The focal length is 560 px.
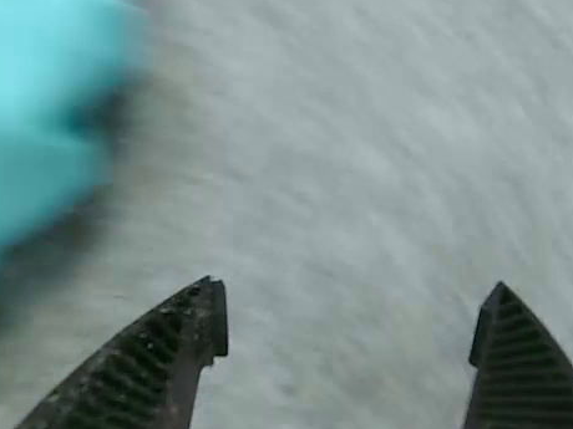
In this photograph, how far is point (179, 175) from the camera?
0.659 ft

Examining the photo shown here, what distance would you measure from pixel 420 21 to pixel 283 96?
6.6cm

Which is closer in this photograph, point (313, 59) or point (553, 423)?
point (553, 423)

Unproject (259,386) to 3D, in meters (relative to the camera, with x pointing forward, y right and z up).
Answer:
(0.206, -0.010, -0.063)

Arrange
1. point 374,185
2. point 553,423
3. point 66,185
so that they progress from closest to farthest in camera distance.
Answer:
point 553,423
point 66,185
point 374,185

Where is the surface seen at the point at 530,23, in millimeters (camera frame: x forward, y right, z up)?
(245, 103, 81)

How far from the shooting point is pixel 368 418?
21.9 centimetres

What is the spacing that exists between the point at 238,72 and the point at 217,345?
114mm

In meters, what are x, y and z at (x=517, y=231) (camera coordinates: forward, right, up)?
(0.240, 0.096, -0.007)

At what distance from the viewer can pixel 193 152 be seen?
203 millimetres

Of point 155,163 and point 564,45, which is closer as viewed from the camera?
point 155,163

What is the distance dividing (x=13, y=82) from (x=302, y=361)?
0.135 metres

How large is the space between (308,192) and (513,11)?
0.119m

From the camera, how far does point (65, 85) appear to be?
0.157 metres

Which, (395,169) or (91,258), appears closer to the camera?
(91,258)

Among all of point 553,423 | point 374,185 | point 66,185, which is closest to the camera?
point 553,423

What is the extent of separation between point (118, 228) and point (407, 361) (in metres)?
0.122

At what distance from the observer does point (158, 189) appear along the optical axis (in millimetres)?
199

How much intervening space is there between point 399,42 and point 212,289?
0.467ft

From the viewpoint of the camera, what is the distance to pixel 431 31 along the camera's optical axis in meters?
0.231

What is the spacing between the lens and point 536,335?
0.350 ft

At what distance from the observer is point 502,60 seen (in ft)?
0.788

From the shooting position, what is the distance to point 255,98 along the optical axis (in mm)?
209
